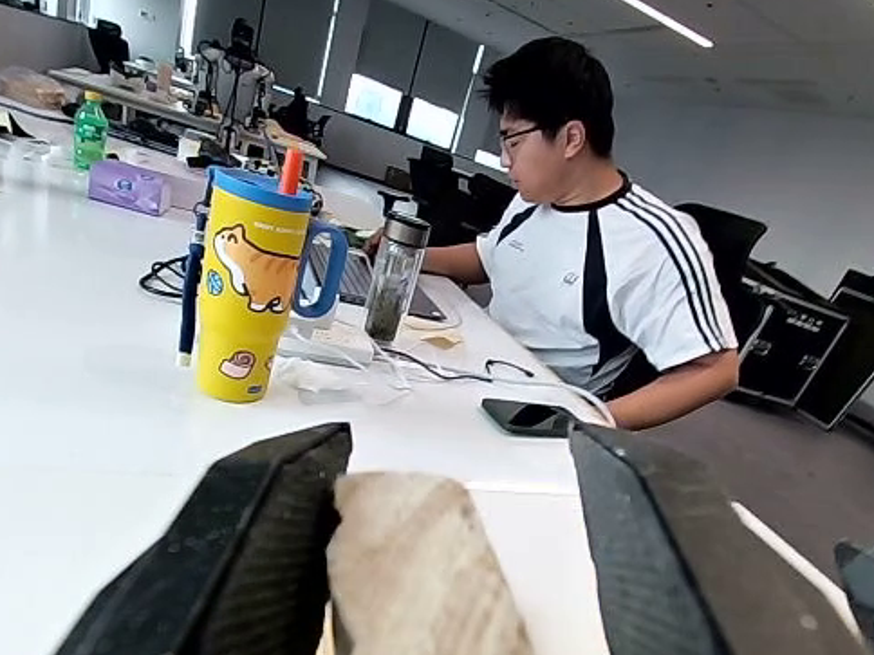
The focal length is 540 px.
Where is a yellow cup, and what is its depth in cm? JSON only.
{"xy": [259, 228], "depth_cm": 47.7}
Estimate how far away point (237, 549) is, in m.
0.06
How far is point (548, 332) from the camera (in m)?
1.13
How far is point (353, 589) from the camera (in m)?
0.07
